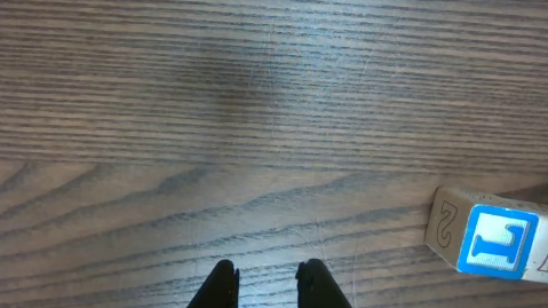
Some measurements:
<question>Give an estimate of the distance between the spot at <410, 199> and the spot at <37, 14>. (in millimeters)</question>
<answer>192 mm</answer>
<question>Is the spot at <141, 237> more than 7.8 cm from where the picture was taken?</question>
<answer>yep</answer>
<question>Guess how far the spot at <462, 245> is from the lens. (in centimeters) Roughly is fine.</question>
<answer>16 cm</answer>
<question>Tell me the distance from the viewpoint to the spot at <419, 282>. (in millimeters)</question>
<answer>191 mm</answer>
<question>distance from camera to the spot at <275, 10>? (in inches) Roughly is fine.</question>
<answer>6 in</answer>
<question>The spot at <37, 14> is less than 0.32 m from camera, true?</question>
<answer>yep</answer>
